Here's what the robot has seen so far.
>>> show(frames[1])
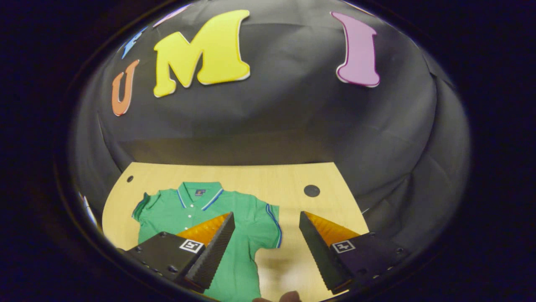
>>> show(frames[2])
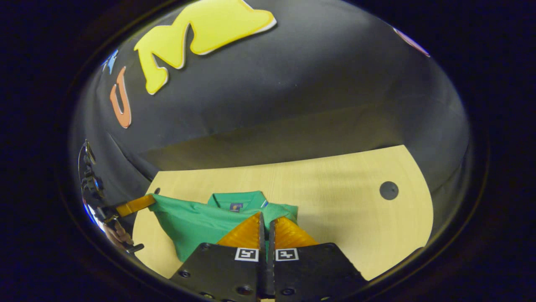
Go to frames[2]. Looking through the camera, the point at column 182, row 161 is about 427 millimeters away.
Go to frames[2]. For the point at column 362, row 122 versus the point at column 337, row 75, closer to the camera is the point at column 337, row 75.
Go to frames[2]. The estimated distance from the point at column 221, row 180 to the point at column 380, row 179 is 452 millimeters.
